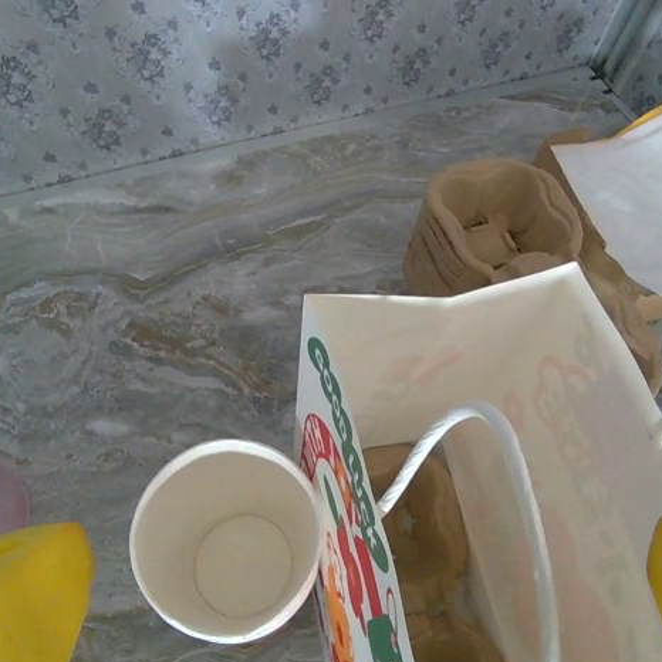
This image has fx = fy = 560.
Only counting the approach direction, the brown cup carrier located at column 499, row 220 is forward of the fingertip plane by 38.6 cm.
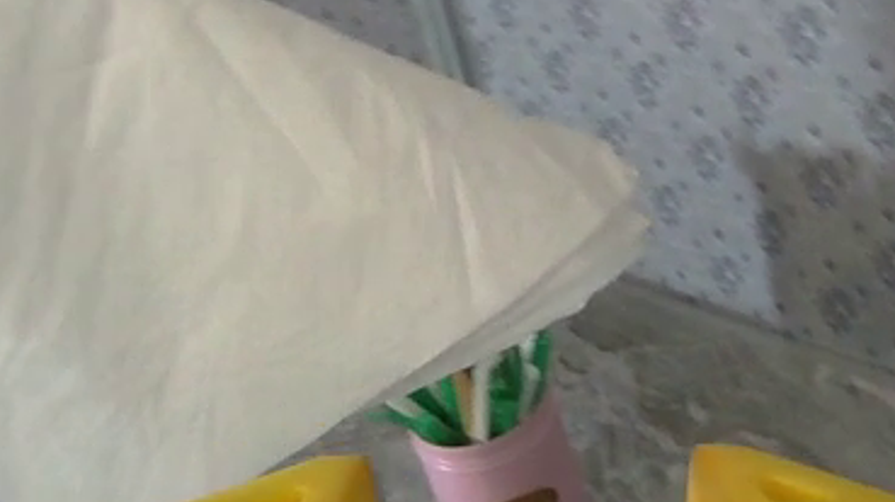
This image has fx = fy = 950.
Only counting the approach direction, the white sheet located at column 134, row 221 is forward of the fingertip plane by 11.4 cm.
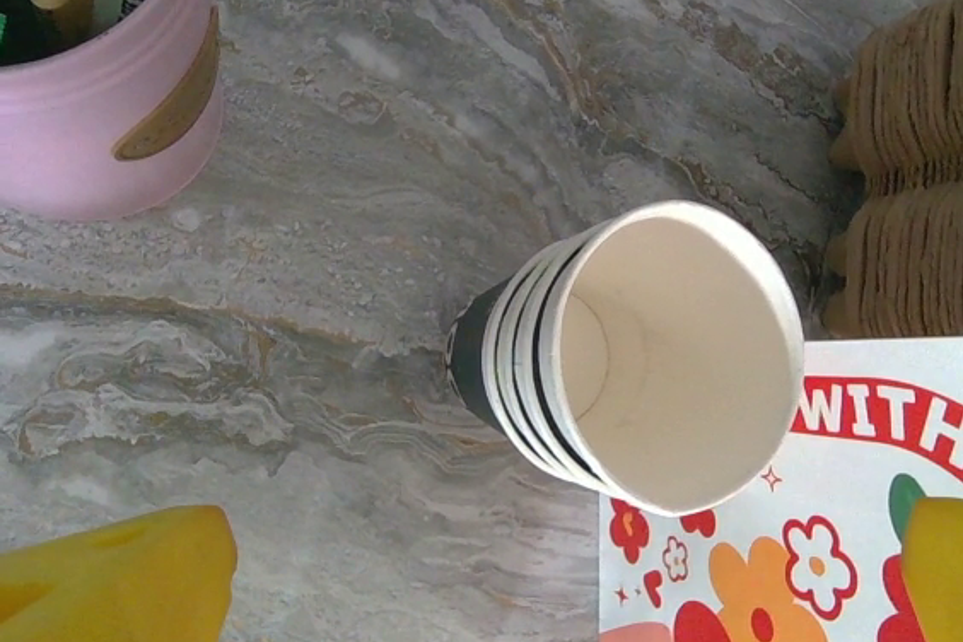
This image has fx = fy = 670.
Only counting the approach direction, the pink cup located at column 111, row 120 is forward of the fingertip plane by 11.3 cm.
